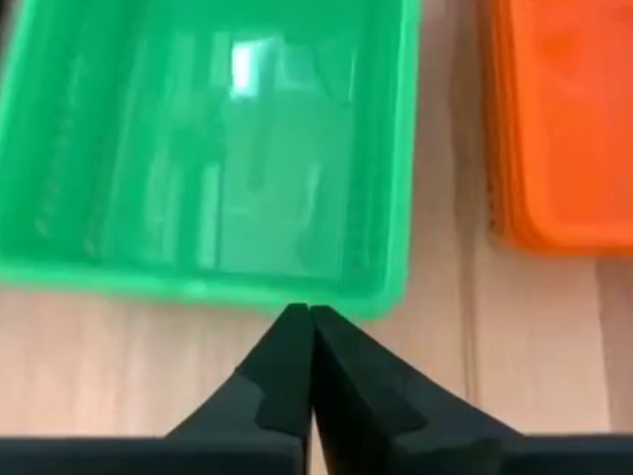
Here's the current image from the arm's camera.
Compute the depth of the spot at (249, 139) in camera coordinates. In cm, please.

Estimated at 21.1 cm.

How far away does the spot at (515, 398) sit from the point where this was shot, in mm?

The spot at (515, 398) sits about 192 mm away.

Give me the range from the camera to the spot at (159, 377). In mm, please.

Approximately 194 mm.

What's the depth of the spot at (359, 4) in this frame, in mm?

222 mm or so.

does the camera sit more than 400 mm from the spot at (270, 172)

No.

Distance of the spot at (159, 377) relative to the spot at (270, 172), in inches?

I'd say 3.6 in.

